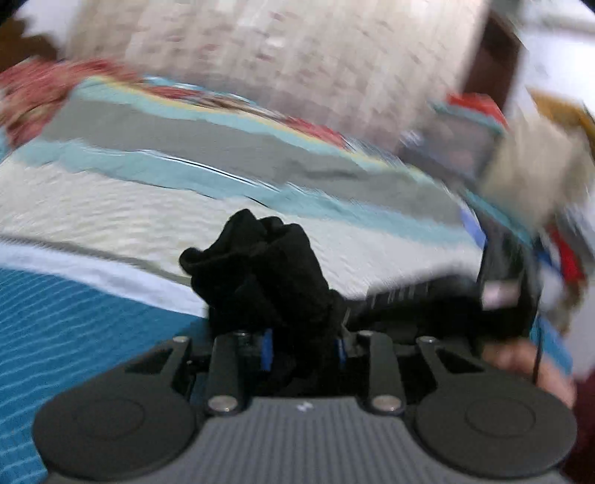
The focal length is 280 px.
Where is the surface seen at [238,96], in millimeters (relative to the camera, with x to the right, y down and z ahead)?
(-312, -758, 1142)

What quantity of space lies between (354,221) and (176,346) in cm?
63.0

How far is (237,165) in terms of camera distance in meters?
0.627

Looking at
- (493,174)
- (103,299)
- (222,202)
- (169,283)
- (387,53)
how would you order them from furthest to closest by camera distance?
(387,53)
(493,174)
(222,202)
(169,283)
(103,299)

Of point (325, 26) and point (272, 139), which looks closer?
point (272, 139)

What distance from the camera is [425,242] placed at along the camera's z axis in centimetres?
74.9

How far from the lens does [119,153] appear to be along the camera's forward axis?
49.3cm

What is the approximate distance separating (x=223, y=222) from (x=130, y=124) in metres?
0.431

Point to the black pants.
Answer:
[260, 268]

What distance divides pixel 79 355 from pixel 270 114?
1049 mm

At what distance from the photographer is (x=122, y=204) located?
16.22 inches

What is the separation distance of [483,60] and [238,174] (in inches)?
71.64

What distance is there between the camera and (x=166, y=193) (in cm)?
50.1

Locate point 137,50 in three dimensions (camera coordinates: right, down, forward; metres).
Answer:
(-0.791, -0.974, 0.860)

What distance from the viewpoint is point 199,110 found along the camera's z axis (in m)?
0.734

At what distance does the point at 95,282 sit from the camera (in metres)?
0.246

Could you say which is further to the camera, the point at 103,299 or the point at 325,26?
the point at 325,26

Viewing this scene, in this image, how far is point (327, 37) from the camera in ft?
3.453
